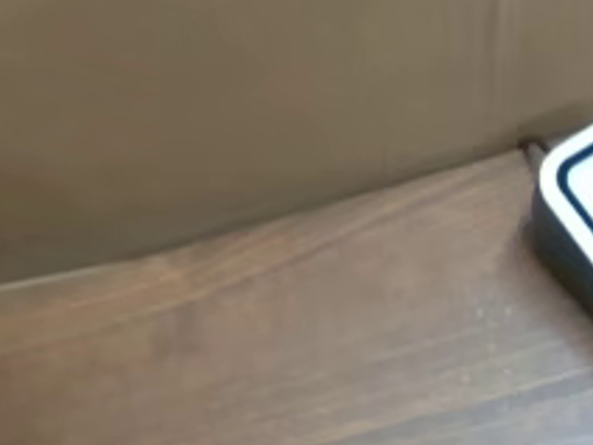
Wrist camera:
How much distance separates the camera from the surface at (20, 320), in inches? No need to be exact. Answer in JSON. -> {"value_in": 25}
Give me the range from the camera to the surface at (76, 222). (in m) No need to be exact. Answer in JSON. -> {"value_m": 0.62}
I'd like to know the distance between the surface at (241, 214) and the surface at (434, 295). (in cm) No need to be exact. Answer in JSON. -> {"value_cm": 14}
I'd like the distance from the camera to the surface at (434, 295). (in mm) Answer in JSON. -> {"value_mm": 604}
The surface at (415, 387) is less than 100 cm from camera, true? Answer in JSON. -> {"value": true}
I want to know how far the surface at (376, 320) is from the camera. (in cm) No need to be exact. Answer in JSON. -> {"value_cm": 60}
